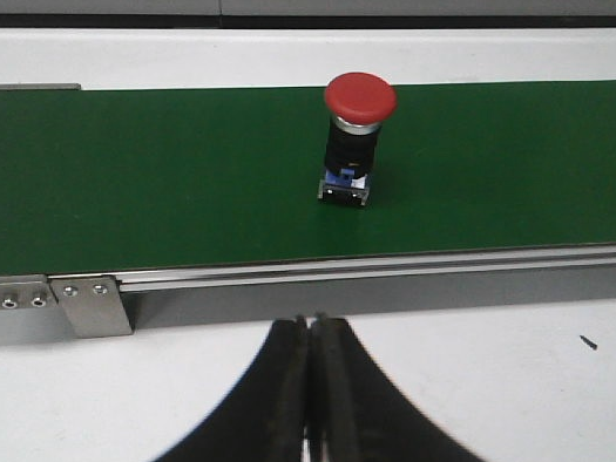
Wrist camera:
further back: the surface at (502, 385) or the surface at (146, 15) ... the surface at (146, 15)
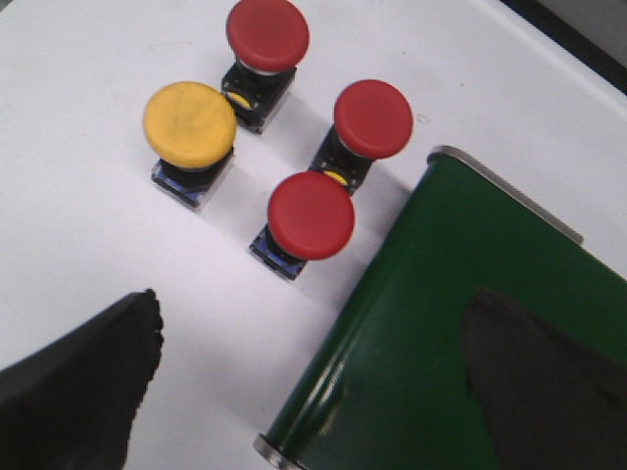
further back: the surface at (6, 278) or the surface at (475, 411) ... the surface at (6, 278)
